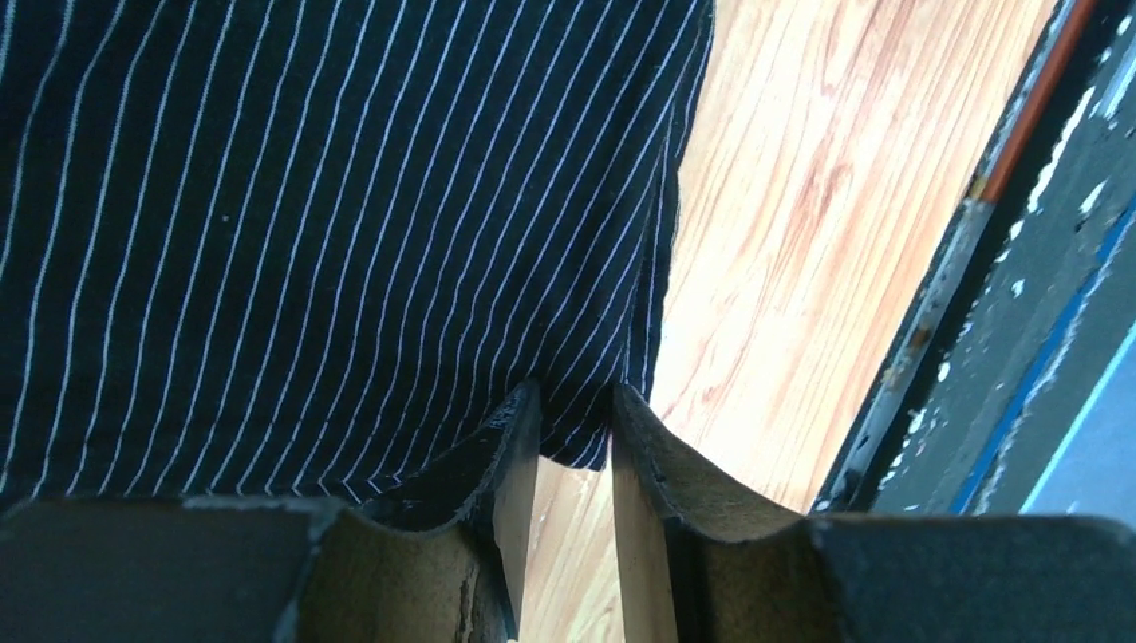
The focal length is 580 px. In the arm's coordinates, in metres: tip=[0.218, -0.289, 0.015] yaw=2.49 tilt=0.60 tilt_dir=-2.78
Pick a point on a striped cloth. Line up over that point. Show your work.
Striped cloth: at (340, 190)
Going straight down, the gripper lands at: (572, 394)
Gap right in the image ~ -0.049 m
Gap up in the image ~ 0.054 m
Image right, in the arm's axes = (cos(yaw), sin(yaw)) = (cos(2.49), sin(2.49)) = (-0.795, 0.606)
Image up, in the arm's axes = (-sin(yaw), cos(yaw)) = (-0.606, -0.795)
Move = gap right * image right + gap up * image up = -0.049 * (-0.795, 0.606) + 0.054 * (-0.606, -0.795) = (0.006, -0.073) m
New position = tip + move = (0.218, -0.289) + (0.006, -0.073) = (0.224, -0.362) m
Length of the move = sqrt(0.006**2 + (-0.073)**2) = 0.073 m
Lined up before moving (within 0.02 m)? 0.073 >= 0.02, so no
